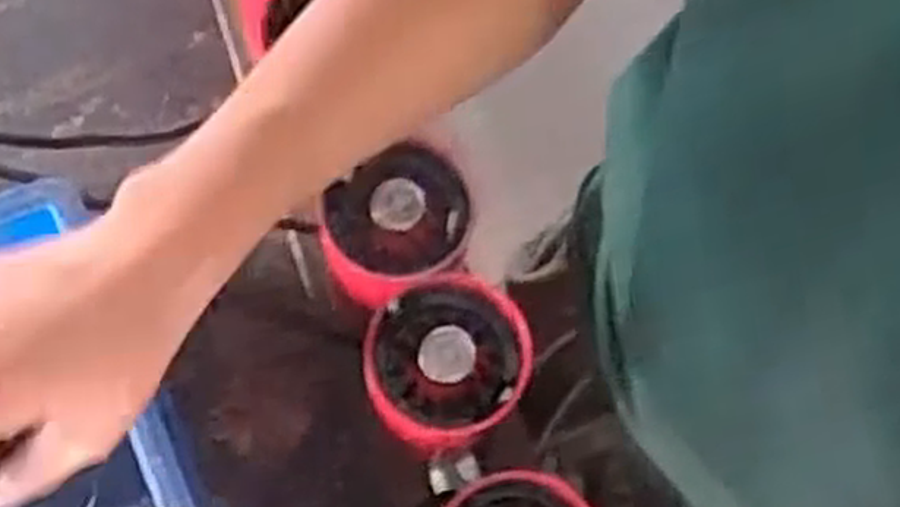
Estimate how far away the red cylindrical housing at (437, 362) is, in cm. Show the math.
Endpoints: (447, 272), (447, 451)
Actual span: about 8.6 cm
Span in pixels = 451 - 272 = 179 px
Focal length: about 1160 px
Depth = focal length * actual span / span in pixels = 1160 * 8.6 / 179 = 55.7 cm
